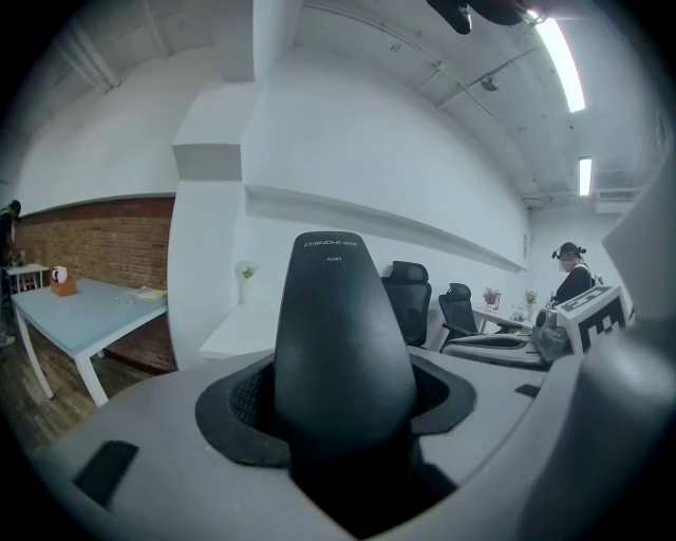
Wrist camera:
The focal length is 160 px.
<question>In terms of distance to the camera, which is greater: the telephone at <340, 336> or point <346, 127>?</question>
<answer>point <346, 127></answer>
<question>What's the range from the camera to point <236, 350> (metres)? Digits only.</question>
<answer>0.447</answer>
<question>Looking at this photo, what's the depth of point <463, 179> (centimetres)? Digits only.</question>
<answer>133.2</answer>
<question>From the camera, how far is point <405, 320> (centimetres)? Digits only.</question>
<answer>118.5</answer>
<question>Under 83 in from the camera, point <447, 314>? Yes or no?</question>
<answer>Yes</answer>
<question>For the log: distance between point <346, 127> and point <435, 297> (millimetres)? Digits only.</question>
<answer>1717</answer>
